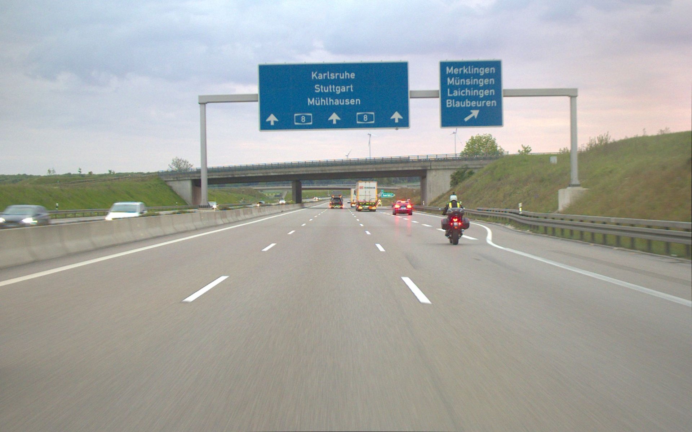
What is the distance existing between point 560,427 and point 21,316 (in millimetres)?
9216

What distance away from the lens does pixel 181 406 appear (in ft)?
29.6

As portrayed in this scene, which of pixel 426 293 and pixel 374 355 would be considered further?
pixel 426 293

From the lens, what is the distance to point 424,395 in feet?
31.2

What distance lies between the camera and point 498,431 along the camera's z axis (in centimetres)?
807

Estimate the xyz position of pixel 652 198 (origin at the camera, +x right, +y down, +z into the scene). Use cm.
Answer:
(1392, -61, 5567)

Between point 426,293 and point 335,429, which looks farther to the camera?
point 426,293

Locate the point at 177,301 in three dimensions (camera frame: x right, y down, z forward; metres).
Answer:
(-2.43, 1.31, 18.02)

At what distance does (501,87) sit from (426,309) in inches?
2315

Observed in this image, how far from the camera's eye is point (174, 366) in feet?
36.6

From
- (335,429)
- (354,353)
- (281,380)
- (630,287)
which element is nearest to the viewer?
(335,429)

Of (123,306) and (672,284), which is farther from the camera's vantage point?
(672,284)

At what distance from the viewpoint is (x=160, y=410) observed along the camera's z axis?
884 cm

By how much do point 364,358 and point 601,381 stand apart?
7.71ft

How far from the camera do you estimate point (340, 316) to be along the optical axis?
15.9 meters

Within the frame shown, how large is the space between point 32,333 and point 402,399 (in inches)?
225

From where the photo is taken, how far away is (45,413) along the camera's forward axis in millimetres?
8691

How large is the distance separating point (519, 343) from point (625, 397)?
350 centimetres

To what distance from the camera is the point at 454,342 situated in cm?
1304

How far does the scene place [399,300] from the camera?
18.4 m

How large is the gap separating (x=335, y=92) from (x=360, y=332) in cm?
6117

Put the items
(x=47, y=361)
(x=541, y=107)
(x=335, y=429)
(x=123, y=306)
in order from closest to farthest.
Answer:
1. (x=335, y=429)
2. (x=47, y=361)
3. (x=123, y=306)
4. (x=541, y=107)

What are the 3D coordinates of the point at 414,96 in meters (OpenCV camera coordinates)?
(4.27, -6.91, 74.49)
